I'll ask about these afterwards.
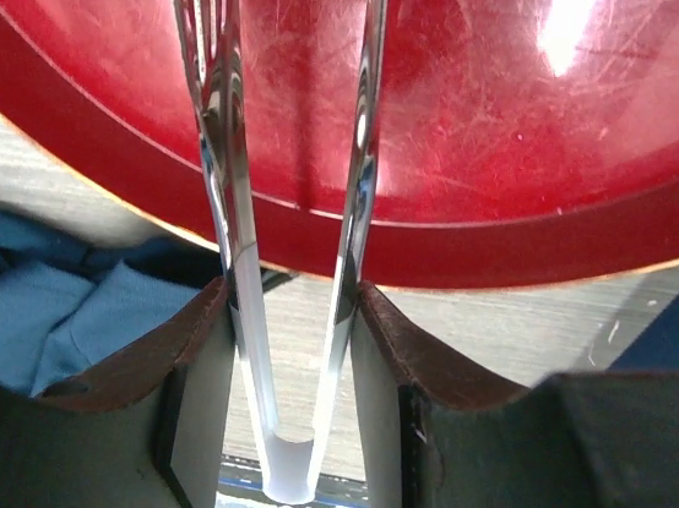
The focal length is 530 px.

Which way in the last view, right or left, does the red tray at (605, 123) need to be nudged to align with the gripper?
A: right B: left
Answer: B
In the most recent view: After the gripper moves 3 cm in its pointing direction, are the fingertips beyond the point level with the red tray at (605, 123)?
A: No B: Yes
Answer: A
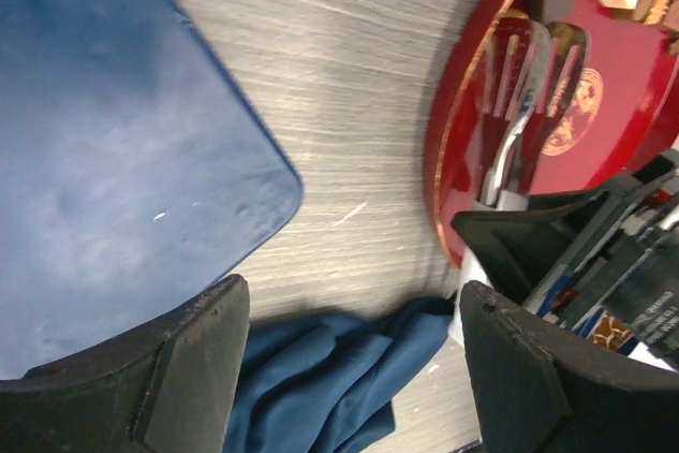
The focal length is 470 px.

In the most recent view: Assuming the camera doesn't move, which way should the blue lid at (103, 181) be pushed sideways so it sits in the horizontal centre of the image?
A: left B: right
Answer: B
